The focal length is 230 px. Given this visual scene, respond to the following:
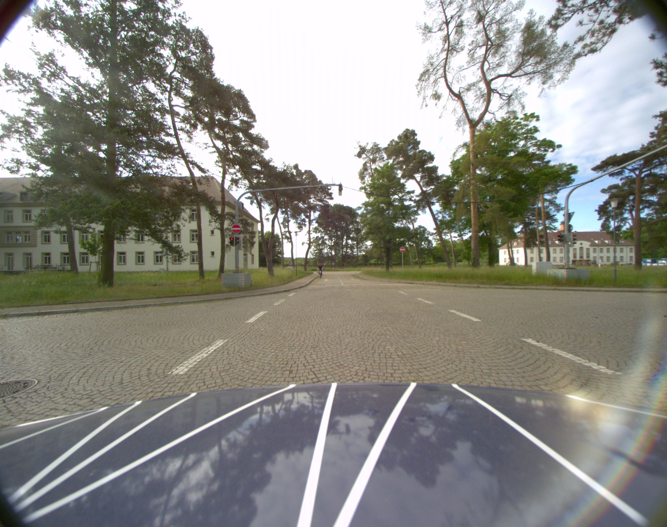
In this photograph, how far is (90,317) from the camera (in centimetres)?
827

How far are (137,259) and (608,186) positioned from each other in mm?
101811

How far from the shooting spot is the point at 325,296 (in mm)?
12536

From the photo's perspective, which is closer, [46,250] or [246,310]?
[246,310]

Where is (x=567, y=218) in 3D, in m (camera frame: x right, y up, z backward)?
(15.70, 3.24, -15.84)

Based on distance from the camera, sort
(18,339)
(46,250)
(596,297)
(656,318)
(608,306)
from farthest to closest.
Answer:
(46,250) > (596,297) > (608,306) > (656,318) > (18,339)

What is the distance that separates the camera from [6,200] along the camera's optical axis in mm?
38684

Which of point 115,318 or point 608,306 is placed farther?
point 608,306

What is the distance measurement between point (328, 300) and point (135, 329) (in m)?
6.78

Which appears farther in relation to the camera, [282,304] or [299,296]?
[299,296]

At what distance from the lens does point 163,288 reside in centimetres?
1562

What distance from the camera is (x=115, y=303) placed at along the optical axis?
10.4 m

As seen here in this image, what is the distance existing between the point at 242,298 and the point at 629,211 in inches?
1509

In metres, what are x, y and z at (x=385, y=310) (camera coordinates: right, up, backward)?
(1.84, -1.61, -8.53)

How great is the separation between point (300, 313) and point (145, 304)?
7554mm

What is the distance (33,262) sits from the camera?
125 feet

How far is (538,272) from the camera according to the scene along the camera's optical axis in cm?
1803

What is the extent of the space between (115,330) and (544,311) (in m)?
13.4

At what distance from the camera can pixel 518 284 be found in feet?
53.8

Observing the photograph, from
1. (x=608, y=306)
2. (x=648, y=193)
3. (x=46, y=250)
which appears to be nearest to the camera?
(x=608, y=306)

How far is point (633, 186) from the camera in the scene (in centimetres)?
2295

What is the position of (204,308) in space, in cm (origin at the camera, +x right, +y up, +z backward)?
(-540, -174, -971)

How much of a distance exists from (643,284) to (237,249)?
45928 mm
